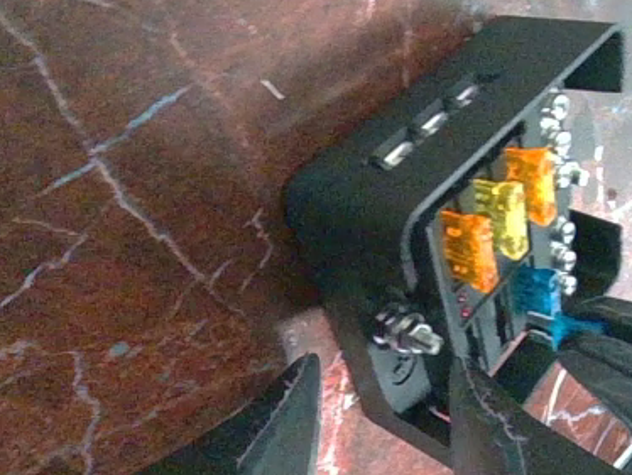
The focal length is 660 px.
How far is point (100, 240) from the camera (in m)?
0.107
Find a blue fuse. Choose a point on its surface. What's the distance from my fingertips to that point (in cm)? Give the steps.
Where the fingertips would meet: pixel (359, 364), depth ≈ 15.0 cm
Blue fuse: pixel (538, 289), depth ≈ 16.9 cm
Forward = object depth - fingertip depth = 16.9 - 15.0 = 1.9 cm
Right of the fingertips ≈ 4.5 cm
Down from the fingertips ≈ -1.6 cm
Distance = √(forward² + right² + down²) = √(1.9² + 4.5² + (-1.6)²) = 5.1 cm
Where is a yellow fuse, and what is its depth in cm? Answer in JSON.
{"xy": [499, 198], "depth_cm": 14.1}
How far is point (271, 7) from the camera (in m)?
0.118
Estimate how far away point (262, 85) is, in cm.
12.2
